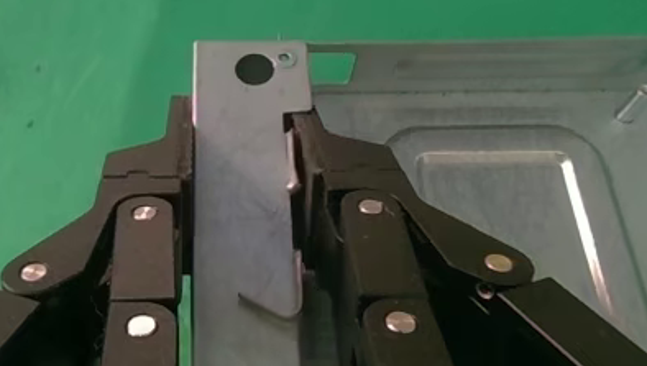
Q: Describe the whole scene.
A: Two black jointed gripper fingers reach up from the bottom of the view, one on each side of a narrow grey metal strip with a dark round hole near its top. The strip is next to a wider metal panel with a raised, rounded outline pressed into it. The surface behind everything is plain green.
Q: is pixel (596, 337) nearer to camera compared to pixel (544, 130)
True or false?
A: True.
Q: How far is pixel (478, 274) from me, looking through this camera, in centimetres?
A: 10.0 centimetres.
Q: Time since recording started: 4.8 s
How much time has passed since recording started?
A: 4.8 s have passed since recording started.
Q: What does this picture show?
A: A black two-fingered gripper is positioned around the edge of a grey sheet metal part on a green surface.
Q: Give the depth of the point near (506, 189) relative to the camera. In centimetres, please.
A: 16.2 centimetres.
